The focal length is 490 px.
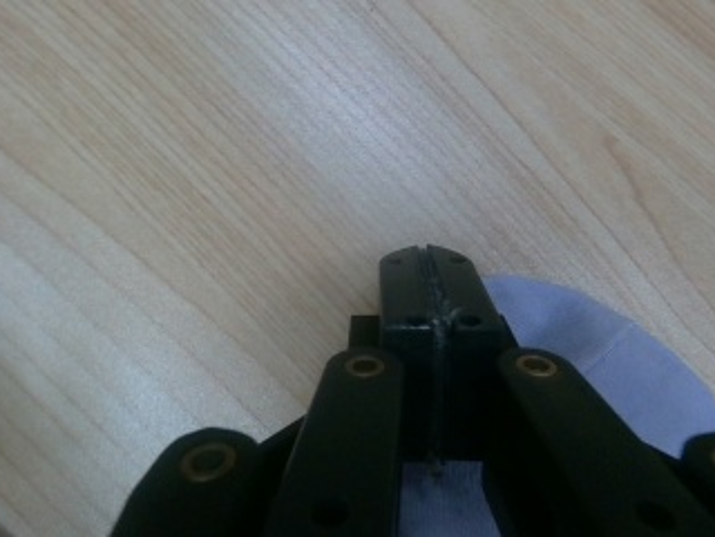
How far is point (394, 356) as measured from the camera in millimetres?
73

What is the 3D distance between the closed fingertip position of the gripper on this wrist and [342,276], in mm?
16

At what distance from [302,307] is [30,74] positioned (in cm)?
8.5

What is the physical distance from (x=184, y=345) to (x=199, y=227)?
0.088 ft

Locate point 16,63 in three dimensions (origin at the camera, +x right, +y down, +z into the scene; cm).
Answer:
(-8.0, -4.8, 11.6)

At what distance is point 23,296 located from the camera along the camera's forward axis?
10.8cm

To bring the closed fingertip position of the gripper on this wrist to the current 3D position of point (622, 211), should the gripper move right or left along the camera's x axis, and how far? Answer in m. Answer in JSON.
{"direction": "right", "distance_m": 0.054}

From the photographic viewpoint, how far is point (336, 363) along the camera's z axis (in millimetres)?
72

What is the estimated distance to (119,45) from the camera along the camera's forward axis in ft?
0.388

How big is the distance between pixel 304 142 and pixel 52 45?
64 millimetres

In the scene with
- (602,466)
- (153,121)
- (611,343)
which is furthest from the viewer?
(153,121)

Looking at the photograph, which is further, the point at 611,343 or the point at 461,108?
the point at 461,108

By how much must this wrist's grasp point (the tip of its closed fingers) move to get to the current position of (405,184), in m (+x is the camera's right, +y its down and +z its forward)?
(-0.001, -0.027, 0.005)

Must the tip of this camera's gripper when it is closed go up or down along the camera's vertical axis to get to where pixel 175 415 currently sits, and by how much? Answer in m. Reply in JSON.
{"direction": "down", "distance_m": 0.025}

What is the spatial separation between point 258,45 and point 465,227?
0.222 ft

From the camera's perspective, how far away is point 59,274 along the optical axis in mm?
109

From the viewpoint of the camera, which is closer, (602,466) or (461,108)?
(602,466)

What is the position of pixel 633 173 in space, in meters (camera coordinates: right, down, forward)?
(0.070, -0.024, 0.121)

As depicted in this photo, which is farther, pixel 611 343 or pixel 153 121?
pixel 153 121

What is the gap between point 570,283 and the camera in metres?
0.113

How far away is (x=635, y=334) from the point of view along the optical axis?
0.111m

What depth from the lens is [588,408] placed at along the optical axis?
0.201 feet

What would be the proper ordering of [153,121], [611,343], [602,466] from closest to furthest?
[602,466], [611,343], [153,121]

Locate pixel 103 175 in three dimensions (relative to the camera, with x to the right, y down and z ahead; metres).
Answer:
(-0.058, -0.021, 0.113)

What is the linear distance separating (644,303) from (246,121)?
0.106 m

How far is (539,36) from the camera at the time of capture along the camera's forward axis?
12.5cm

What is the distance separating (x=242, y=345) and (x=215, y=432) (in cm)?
4.7
